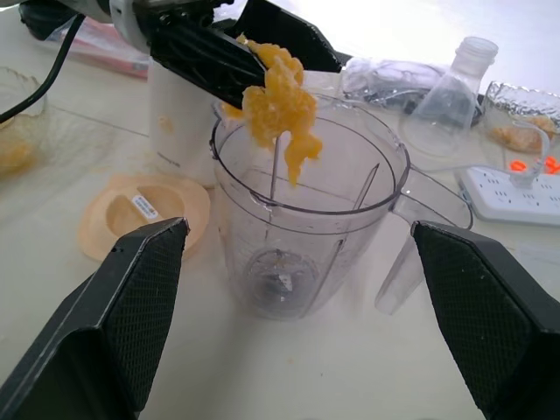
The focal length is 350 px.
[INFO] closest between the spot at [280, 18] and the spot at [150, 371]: the spot at [150, 371]
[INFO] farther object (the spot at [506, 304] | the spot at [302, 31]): the spot at [302, 31]
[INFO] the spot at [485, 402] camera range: 7cm
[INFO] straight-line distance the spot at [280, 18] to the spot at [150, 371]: 22cm
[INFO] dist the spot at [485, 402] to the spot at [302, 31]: 22cm
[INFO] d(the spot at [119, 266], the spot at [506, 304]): 7cm
